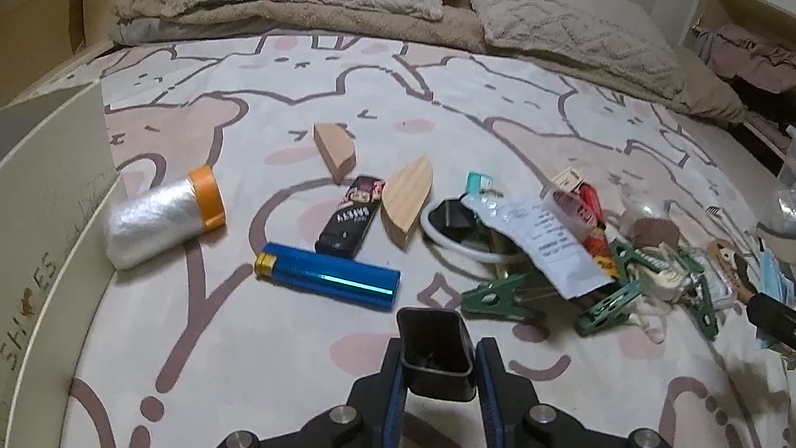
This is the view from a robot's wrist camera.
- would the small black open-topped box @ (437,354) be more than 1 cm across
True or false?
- true
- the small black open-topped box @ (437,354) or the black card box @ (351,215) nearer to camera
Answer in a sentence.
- Between the small black open-topped box @ (437,354) and the black card box @ (351,215), the lens is nearest to the small black open-topped box.
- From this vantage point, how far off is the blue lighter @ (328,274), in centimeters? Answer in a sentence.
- Along the camera's viewing axis, the blue lighter @ (328,274) is 18.2 cm out.
